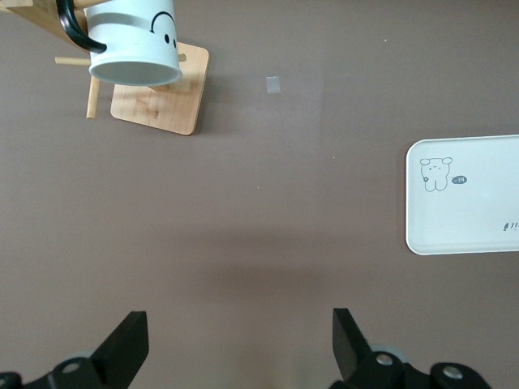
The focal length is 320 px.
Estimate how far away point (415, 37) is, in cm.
55.8
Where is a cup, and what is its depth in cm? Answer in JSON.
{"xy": [130, 40], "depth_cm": 30.1}
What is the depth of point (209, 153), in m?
0.598
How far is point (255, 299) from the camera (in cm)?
63.1
